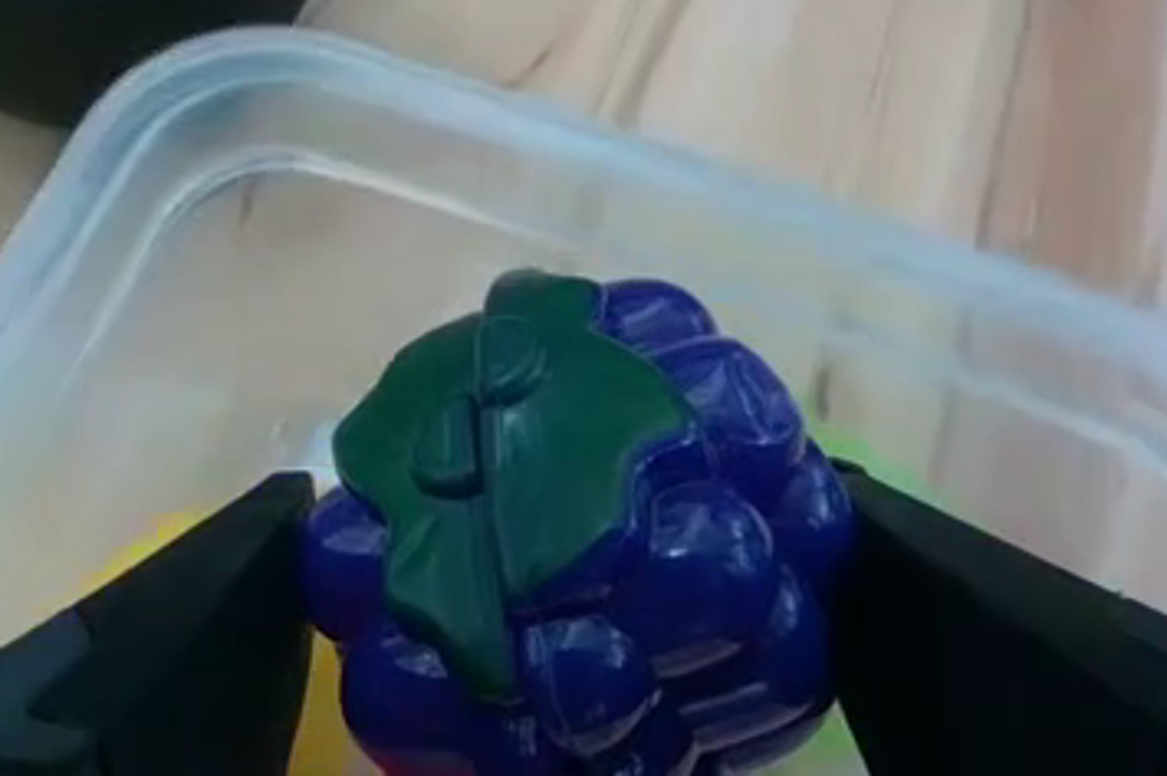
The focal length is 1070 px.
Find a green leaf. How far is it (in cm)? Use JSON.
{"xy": [530, 471], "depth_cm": 8.0}
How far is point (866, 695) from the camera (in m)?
0.09
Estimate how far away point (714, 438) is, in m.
0.08
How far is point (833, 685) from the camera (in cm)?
8.8
